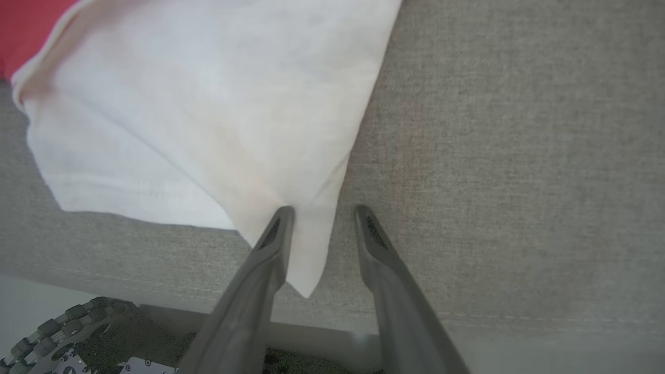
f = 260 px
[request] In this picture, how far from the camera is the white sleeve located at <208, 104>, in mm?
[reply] roughly 92 mm
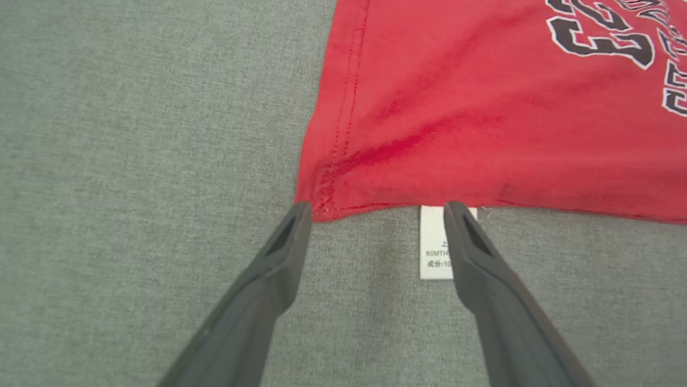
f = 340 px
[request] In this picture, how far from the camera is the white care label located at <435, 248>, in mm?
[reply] roughly 137 mm
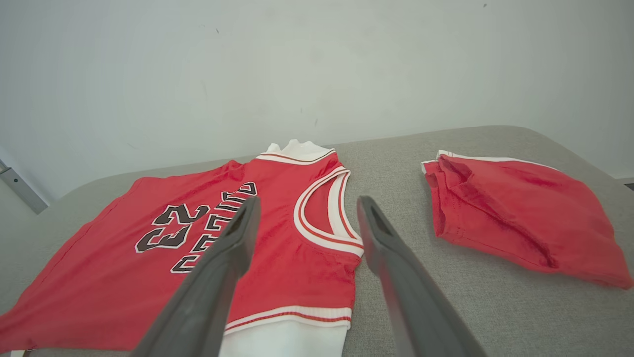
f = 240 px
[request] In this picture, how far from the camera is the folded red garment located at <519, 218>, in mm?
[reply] roughly 204 mm
